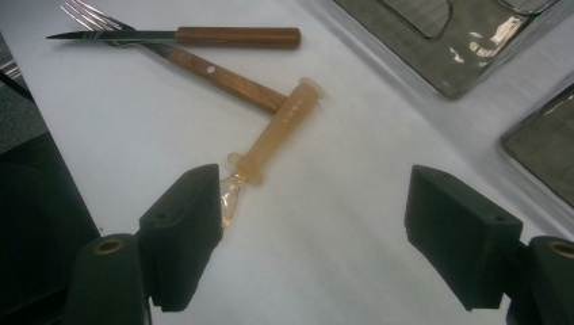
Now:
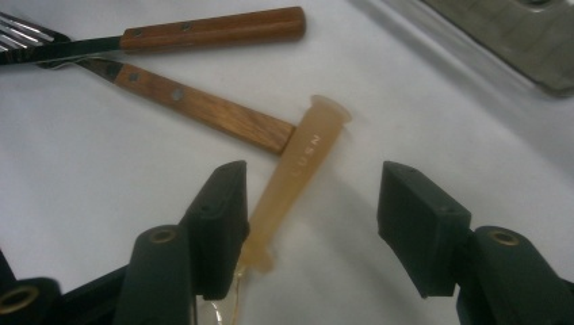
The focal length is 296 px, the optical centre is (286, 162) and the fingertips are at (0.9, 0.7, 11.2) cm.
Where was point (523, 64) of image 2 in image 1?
[431, 78]
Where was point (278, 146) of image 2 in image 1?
[274, 107]
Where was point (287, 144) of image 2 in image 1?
[280, 107]
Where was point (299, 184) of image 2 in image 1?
[286, 129]
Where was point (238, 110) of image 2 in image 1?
[251, 83]
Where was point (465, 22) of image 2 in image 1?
[399, 50]
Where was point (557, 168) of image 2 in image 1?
[446, 139]
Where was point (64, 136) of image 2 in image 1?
[121, 91]
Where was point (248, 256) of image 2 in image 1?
[247, 168]
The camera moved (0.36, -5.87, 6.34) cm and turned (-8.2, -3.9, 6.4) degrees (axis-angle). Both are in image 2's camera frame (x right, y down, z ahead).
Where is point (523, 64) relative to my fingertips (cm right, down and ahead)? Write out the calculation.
Same point in image 1: (431, 78)
Lens distortion: small
Without the rotation = (431, 78) rotated by (8.2, 3.9, -6.4) degrees = (452, 7)
Shift in x = 452 - 523 = -71 px
Pixels from centre = 452 - 286 = 166 px
Depth = (focal length * move right - pixels from centre * move ahead) / shift = (296 * 0.36 - 166 * 6.34) / (-71) = (106.56 - 1052.44) / (-71) = -945.88 / (-71) = 13.3 cm
Right of the camera ≈ 10.8 cm
Down from the camera ≈ -4.5 cm
Offset = (right, down, depth) - fingertips = (10.8, -4.5, 13.3) - (0.9, 0.7, 11.2) = (9.9, -5.2, 2.1) cm
Between the fingers? no
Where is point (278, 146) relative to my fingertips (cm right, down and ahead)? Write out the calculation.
Same point in image 1: (274, 107)
Lens distortion: small
Without the rotation = (274, 107) rotated by (8.2, 3.9, -6.4) degrees = (285, 62)
Shift in y = 62 - 146 = -84 px
Pixels from centre = 62 - 162 = -100 px
Depth = (focal length * move down - pixels from centre * move ahead) / shift = (296 * (-5.87) - (-100) * 6.34) / (-84) = (-1737.52 - (-634)) / (-84) = -1103.52 / (-84) = 13.1 cm
Right of the camera = (x - centre x) * depth / focal length = (278 - 286) * 13.1 / 296 = -0.4 cm
Down from the camera = (y - centre y) * depth / focal length = (146 - 162) * 13.1 / 296 = -0.7 cm
Offset = (right, down, depth) - fingertips = (-0.4, -0.7, 13.1) - (0.9, 0.7, 11.2) = (-1.3, -1.4, 1.9) cm
Between the fingers? no
